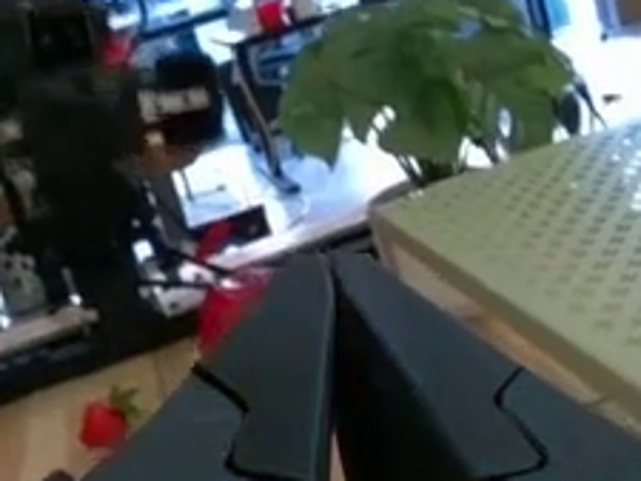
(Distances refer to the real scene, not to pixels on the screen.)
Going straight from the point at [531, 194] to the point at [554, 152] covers 2.5 in.
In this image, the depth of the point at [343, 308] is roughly 3.7 in.
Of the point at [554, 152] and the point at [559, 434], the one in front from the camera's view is the point at [559, 434].
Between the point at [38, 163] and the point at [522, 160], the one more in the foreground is the point at [522, 160].
